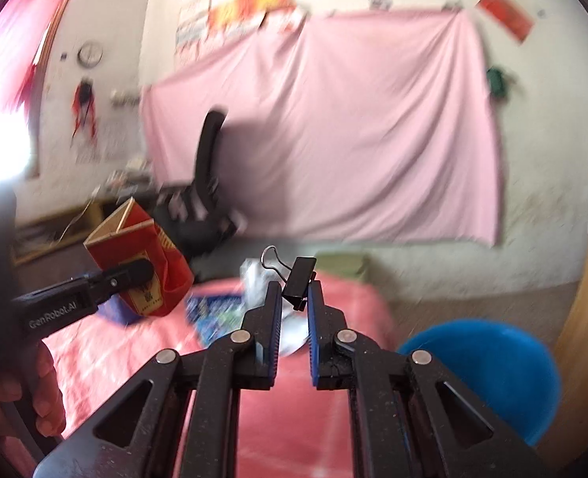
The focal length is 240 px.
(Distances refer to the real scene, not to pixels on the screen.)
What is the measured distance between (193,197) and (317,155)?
743 millimetres

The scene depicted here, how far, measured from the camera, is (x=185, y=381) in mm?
63

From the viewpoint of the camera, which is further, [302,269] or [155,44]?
[155,44]

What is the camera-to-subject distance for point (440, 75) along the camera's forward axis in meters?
0.737

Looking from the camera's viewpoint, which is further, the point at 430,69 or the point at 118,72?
the point at 118,72

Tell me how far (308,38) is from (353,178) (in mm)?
741

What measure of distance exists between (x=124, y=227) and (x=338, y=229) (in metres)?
1.024

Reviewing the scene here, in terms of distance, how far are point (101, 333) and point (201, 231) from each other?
72.4 cm

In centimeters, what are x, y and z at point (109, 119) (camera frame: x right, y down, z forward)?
(-123.9, -78.4, 112.0)

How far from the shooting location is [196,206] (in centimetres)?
132.0

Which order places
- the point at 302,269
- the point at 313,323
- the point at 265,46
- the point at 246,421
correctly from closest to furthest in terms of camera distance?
the point at 313,323 → the point at 302,269 → the point at 246,421 → the point at 265,46

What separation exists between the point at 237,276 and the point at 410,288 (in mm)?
1001

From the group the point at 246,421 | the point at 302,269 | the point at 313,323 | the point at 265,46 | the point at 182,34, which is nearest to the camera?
the point at 313,323

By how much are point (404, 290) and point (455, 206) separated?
1.632ft

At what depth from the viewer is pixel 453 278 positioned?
1.041 metres

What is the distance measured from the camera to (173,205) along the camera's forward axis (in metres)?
1.340

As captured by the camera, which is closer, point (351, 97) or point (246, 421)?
point (246, 421)

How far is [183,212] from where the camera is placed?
1.313m

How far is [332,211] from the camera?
3.600 feet

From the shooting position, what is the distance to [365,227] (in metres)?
1.074

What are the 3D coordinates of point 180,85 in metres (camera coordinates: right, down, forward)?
(-0.685, -0.915, 1.125)

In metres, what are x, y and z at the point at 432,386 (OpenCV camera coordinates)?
(0.040, 0.043, 0.052)

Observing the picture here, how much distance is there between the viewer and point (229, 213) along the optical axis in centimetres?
107.1
